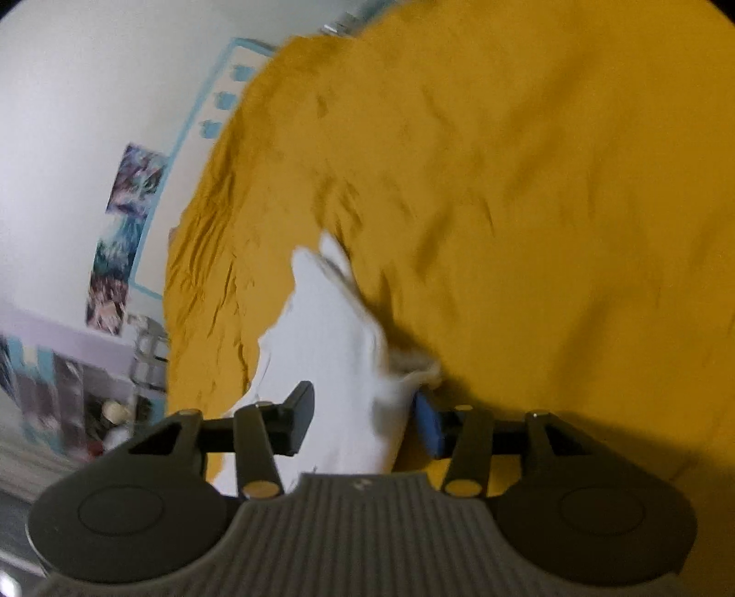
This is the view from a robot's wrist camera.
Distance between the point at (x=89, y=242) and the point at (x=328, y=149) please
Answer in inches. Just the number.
75.5

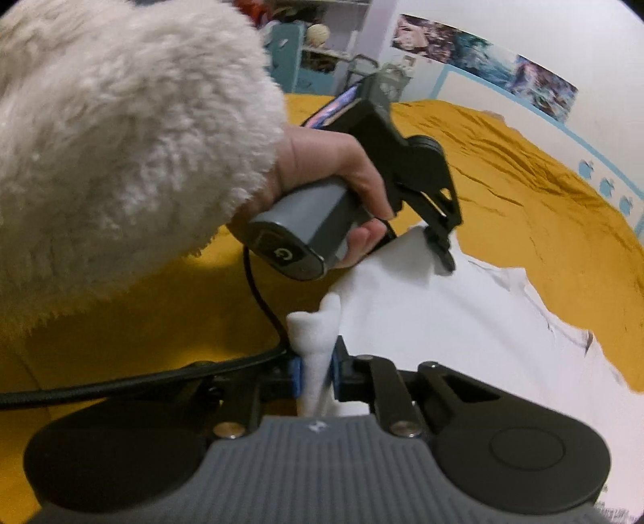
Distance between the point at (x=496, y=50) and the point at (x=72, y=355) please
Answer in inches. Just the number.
87.3

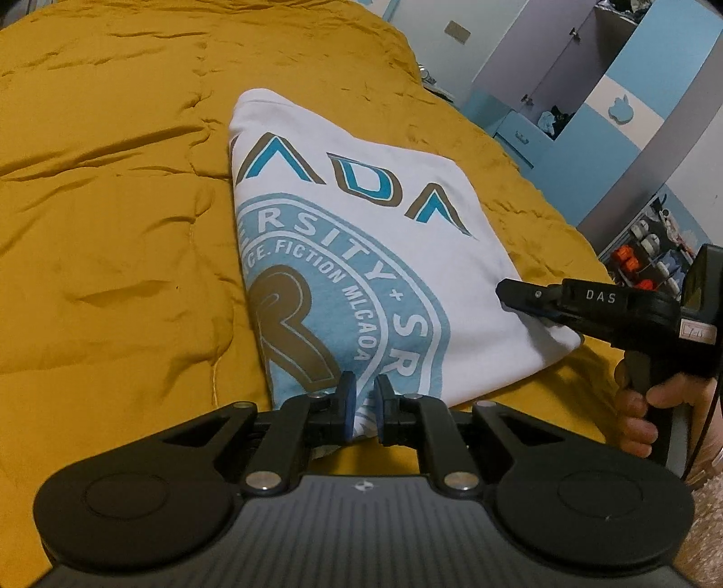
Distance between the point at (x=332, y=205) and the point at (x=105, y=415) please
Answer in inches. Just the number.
7.2

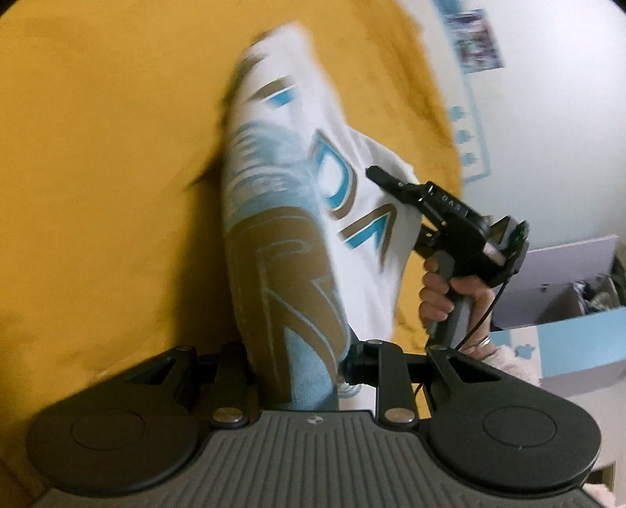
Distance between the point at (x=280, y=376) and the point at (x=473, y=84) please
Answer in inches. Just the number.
80.3

